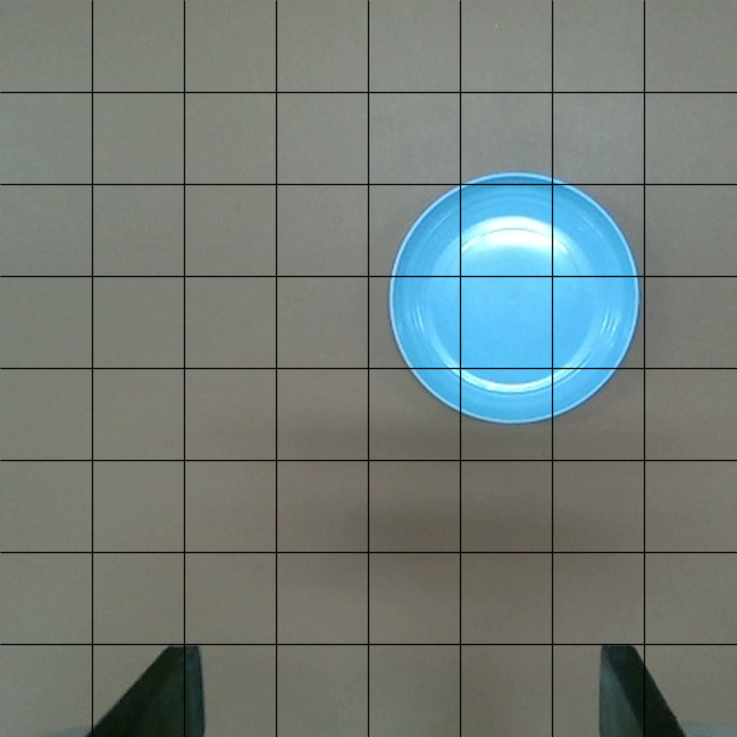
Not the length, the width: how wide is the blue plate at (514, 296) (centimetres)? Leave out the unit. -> 19.9
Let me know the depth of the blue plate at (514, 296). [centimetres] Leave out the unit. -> 55.6
